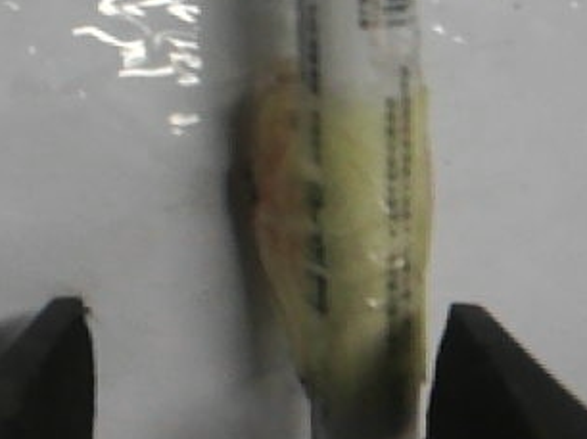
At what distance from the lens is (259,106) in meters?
0.139

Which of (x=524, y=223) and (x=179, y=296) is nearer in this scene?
(x=179, y=296)

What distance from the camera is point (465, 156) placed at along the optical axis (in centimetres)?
16.8

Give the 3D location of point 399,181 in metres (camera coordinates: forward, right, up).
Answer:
(0.119, 0.013, 0.005)

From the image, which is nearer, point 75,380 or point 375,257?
point 75,380

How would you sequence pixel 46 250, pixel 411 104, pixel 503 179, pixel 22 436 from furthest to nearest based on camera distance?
pixel 503 179
pixel 46 250
pixel 411 104
pixel 22 436

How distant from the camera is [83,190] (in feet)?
0.461

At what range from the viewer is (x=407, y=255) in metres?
0.122

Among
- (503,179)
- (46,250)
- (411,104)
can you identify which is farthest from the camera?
(503,179)

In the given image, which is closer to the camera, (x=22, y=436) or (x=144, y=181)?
(x=22, y=436)

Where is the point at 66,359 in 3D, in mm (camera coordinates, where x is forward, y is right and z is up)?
(96, -23, -14)

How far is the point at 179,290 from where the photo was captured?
0.499ft

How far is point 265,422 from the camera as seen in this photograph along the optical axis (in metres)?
0.167

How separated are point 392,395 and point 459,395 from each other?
0.071 feet

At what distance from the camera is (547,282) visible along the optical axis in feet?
0.604

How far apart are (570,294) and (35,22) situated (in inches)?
4.50

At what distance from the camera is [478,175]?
0.559ft

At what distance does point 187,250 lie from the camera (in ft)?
0.494

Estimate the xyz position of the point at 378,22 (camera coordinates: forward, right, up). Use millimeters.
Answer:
(113, 10, 24)

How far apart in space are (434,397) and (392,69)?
0.040m

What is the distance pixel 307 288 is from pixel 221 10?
4.5 centimetres

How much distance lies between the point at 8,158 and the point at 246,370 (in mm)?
55

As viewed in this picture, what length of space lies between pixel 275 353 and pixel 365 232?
0.163ft
